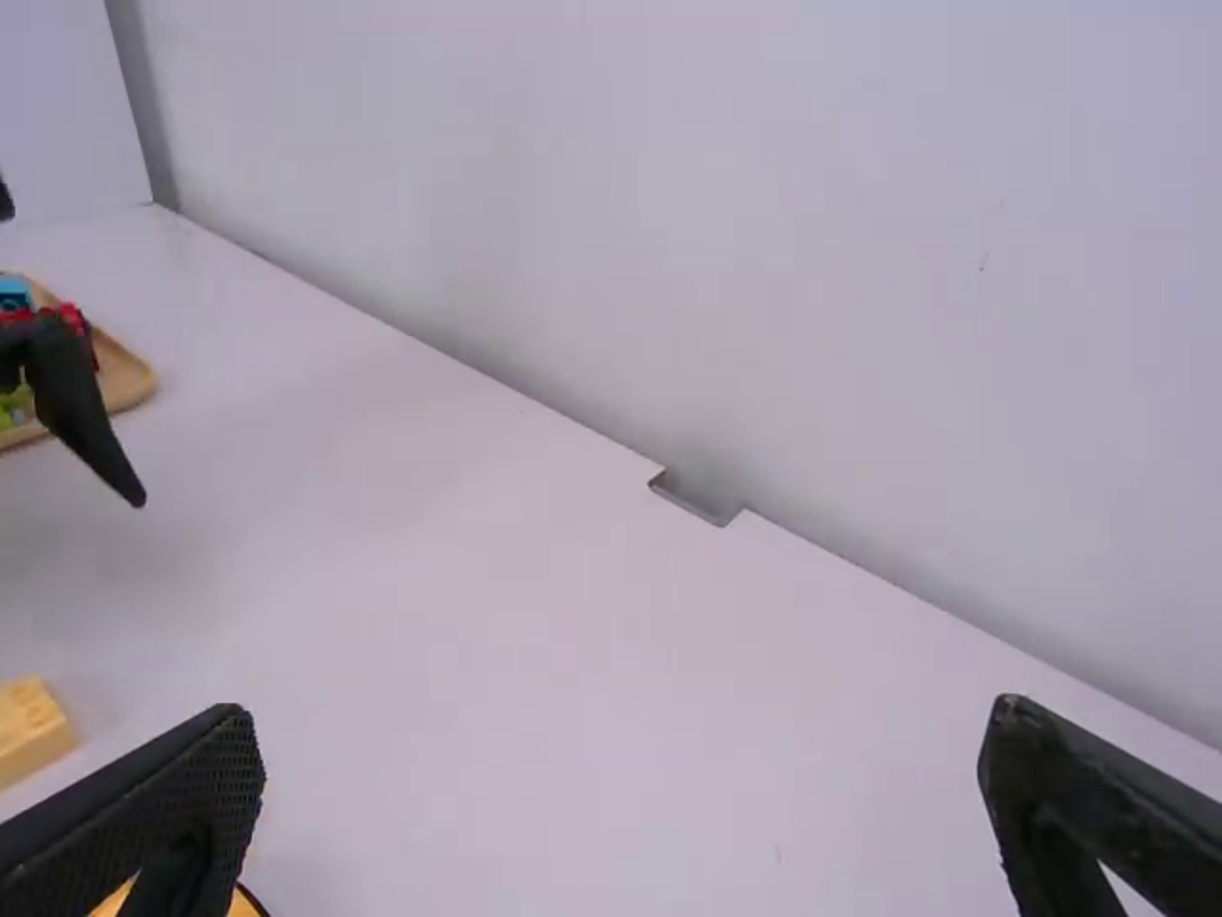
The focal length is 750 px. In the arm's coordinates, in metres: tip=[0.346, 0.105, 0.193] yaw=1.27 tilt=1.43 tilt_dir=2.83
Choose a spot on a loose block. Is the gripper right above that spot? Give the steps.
Loose block: at (29, 726)
Going straight down, the gripper lands: below the picture
Error right in the picture ~ -0.225 m
Error up in the picture ~ 0.138 m
Picture right, in the arm's axes = (cos(yaw), sin(yaw)) = (cos(1.27), sin(1.27)) = (0.296, 0.955)
Picture up, in the arm's axes = (-sin(yaw), cos(yaw)) = (-0.955, 0.296)
Move = error right * picture right + error up * picture up = -0.225 * (0.296, 0.955) + 0.138 * (-0.955, 0.296) = (-0.198, -0.174) m
New position = tip + move = (0.346, 0.105) + (-0.198, -0.174) = (0.148, -0.069) m
Distance to move = sqrt((-0.198)**2 + (-0.174)**2) = 0.264 m
Lined up (within 0.02 m)? 0.264 >= 0.02, so no
